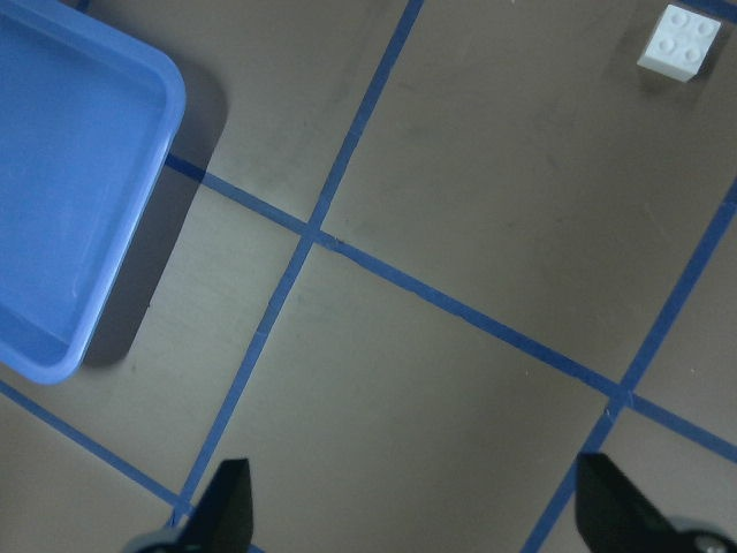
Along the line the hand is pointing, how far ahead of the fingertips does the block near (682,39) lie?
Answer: 174 millimeters
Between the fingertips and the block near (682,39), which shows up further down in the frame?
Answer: The fingertips
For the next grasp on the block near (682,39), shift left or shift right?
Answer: Right
